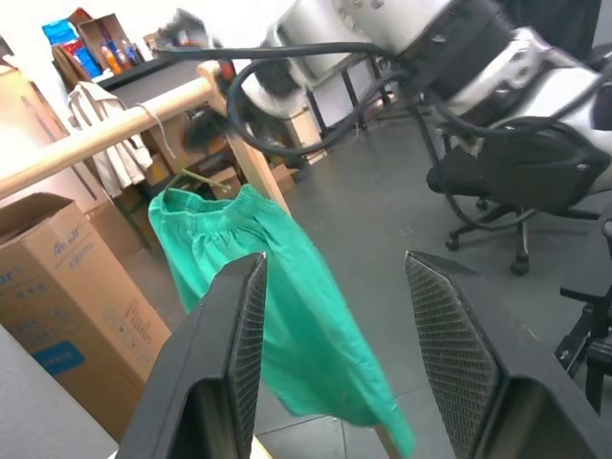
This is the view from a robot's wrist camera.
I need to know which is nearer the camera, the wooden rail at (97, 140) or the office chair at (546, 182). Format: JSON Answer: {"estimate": "office chair"}
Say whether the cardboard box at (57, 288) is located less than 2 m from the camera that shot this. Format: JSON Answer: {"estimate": true}
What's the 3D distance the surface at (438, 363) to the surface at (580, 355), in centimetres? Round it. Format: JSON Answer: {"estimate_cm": 101}
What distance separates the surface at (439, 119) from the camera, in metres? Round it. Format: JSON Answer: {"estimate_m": 0.24}
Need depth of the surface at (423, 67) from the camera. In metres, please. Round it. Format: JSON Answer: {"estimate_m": 0.22}
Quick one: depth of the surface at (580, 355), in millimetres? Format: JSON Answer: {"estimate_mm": 860}
